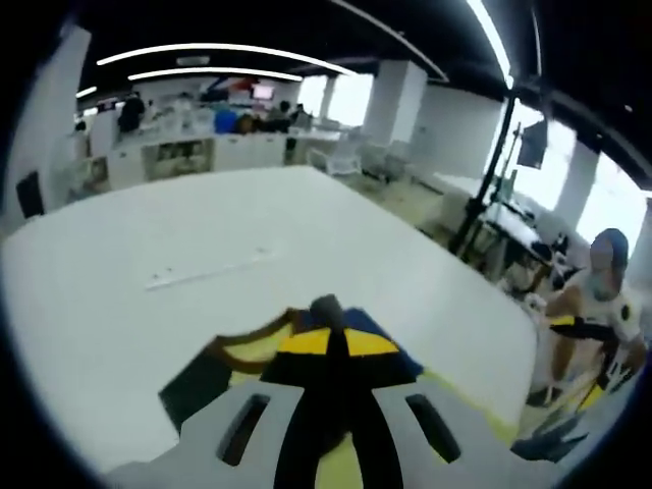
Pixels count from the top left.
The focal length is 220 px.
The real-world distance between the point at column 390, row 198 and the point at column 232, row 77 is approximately 17.9 feet.
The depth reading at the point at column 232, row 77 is 14.1 feet.
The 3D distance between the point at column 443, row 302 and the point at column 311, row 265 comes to 1.0 feet.
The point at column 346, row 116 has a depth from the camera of 16.6 feet.
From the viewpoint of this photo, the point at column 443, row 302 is 1.3 feet away.
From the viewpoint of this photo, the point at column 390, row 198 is 10.5 feet away.
